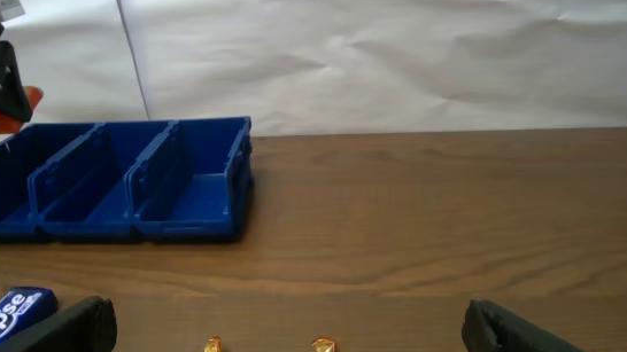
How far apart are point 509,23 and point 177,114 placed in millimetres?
492

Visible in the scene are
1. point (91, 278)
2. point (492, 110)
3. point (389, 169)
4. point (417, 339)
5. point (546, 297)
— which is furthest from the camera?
point (492, 110)

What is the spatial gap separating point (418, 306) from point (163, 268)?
0.234 metres

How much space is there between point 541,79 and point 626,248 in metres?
0.290

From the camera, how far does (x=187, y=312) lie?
305mm

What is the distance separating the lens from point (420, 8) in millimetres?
514

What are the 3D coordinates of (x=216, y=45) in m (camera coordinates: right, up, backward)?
(-0.138, 0.185, -0.528)

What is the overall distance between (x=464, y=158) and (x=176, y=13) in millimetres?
445

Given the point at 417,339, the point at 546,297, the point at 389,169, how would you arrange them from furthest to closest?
the point at 389,169
the point at 546,297
the point at 417,339

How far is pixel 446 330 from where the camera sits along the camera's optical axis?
288 millimetres

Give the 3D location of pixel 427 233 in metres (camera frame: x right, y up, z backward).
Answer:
(0.117, -0.059, -0.393)

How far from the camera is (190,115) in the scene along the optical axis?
580 mm

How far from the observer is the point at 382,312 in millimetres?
305

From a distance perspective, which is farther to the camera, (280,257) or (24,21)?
(24,21)

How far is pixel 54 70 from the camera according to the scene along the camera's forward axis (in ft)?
1.812

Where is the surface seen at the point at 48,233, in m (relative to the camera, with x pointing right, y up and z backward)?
(-0.268, -0.058, -0.362)

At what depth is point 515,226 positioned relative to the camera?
40.1 centimetres

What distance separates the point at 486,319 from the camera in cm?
9.0

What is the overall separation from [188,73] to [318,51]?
193mm

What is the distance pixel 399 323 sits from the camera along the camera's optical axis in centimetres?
29.4

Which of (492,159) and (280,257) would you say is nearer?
(280,257)

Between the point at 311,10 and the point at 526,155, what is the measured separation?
1.172 ft

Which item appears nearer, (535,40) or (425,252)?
(425,252)
